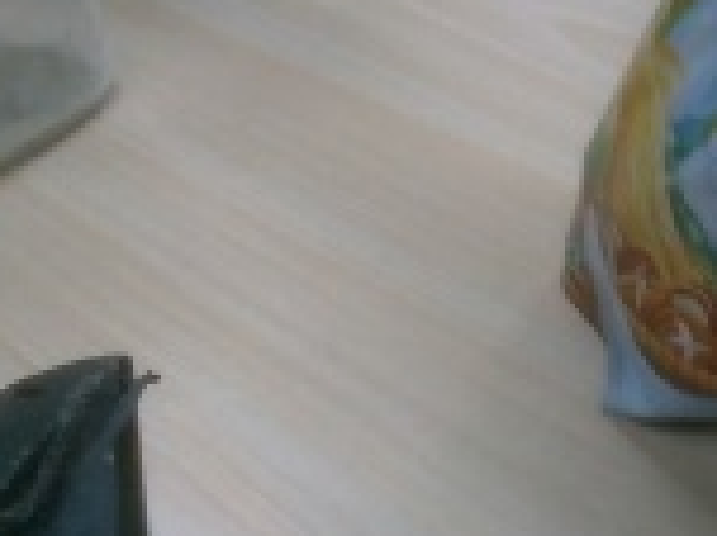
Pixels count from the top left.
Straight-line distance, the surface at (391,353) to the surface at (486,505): 1.7 inches.
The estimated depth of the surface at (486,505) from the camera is 7.2 inches.
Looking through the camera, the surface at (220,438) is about 7.9 inches away.
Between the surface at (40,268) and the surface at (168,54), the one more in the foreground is the surface at (40,268).
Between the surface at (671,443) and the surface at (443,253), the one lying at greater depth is the surface at (443,253).
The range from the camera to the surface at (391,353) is 8.4 inches.
